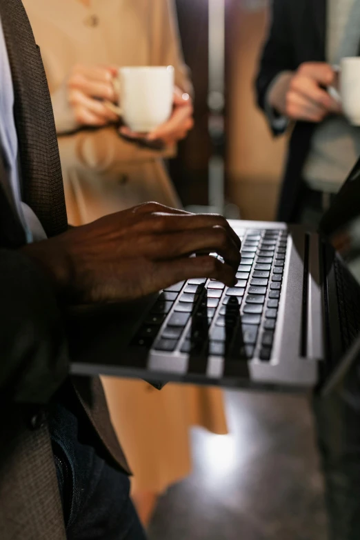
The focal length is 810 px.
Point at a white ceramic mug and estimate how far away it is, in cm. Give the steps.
Position in the image: (145, 96)
Endpoints: (141, 132), (150, 66)
Apparent span = sqrt((150 - 141)^2 + (132 - 66)^2) = 67 px
True span: about 9.7 cm
Depth = focal length * true span / apparent span = 810 * 9.7 / 67 = 117.3 cm
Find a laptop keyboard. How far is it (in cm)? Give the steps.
Position in the image: (223, 306)
Endpoints: (156, 350), (283, 266)
Apparent span = sqrt((283 - 156)^2 + (350 - 266)^2) = 152 px
True span: about 14.7 cm
Depth = focal length * true span / apparent span = 810 * 14.7 / 152 = 78.3 cm
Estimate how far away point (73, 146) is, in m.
1.376
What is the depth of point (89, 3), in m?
1.394
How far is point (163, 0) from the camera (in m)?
1.515
